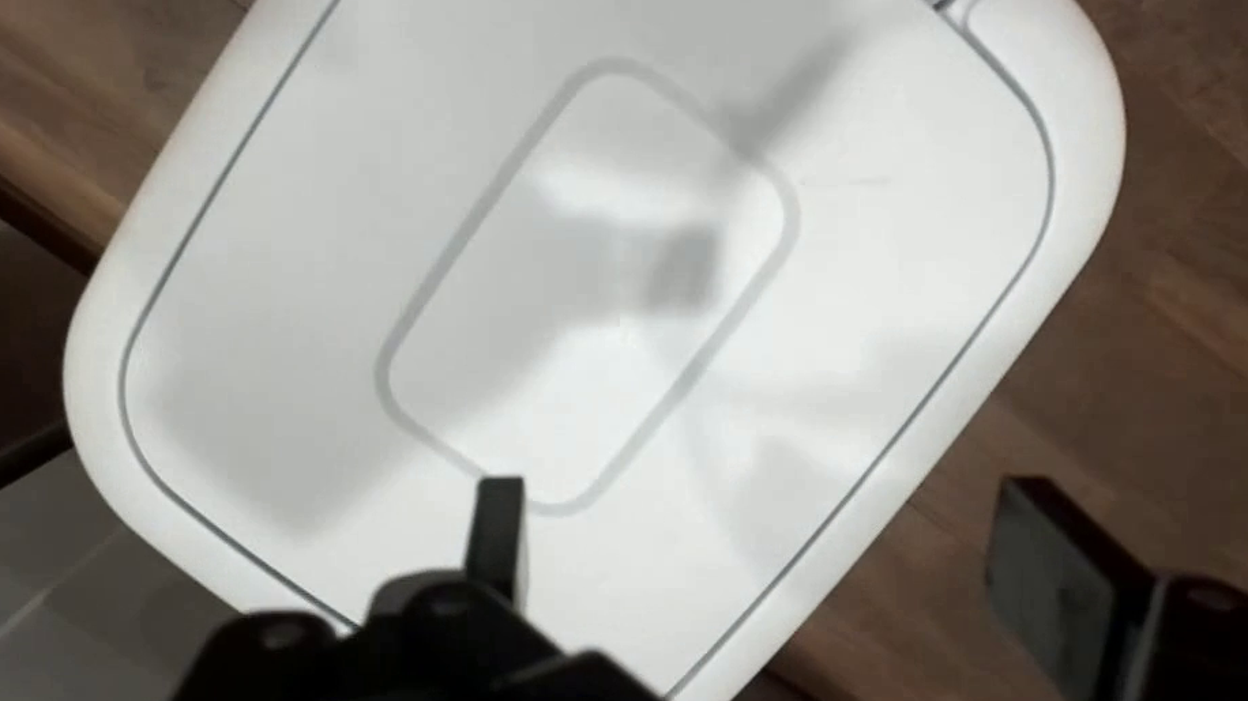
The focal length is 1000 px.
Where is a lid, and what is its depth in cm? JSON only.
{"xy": [604, 249], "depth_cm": 37.7}
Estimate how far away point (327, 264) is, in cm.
38.0
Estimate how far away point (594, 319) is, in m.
0.38
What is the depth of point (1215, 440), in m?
0.99
